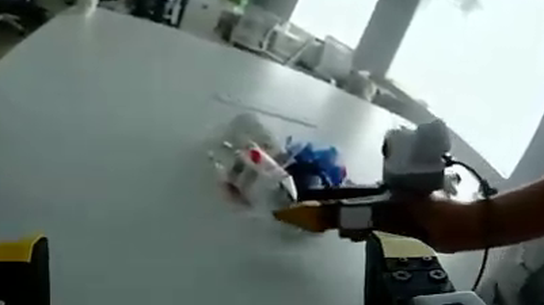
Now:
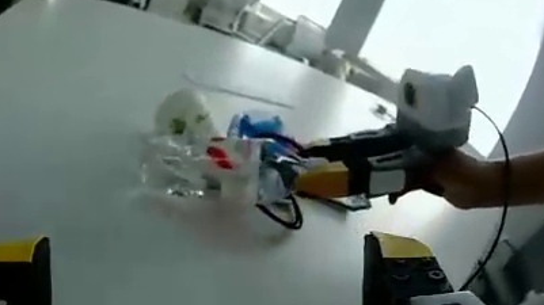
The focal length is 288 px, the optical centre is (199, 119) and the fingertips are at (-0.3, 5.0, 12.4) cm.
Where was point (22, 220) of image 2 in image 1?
[53, 220]
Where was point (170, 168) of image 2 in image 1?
[200, 178]
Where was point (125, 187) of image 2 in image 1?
[152, 197]
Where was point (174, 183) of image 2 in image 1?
[201, 192]
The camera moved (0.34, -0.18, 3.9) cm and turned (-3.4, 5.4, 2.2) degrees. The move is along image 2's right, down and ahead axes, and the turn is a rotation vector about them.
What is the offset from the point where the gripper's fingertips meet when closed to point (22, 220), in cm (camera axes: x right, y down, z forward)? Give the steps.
In image 1: (53, 220)
Lens distortion: too large to triangulate
Depth ≈ 19.2 cm
Right of the camera ≈ -14.4 cm
Down from the camera ≈ 8.2 cm
Offset = (right, down, depth) − fingertips = (-14.4, 8.2, 19.2) − (-0.3, 5.0, 12.4) = (-14.1, 3.2, 6.8) cm
Is that point where the fingertips would close? no
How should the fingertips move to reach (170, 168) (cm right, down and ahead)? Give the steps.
In image 1: (200, 178)
Lens distortion: small
Corrected for the turn = (200, 178) rotated by (3.4, -5.4, -2.2) degrees = (175, 161)
Shift in y = 161 − 168 = -7 px, too small to triangulate
Depth ≈ 28.1 cm
Right of the camera = (x − centre x) × depth / focal length = (170 − 199) × 28.1 / 288 = -2.8 cm
Down from the camera = (y − centre y) × depth / focal length = (168 − 119) × 28.1 / 288 = 4.8 cm
Offset = (right, down, depth) − fingertips = (-2.8, 4.8, 28.1) − (-0.3, 5.0, 12.4) = (-2.5, -0.2, 15.7) cm
Is that point where the fingertips would close? no
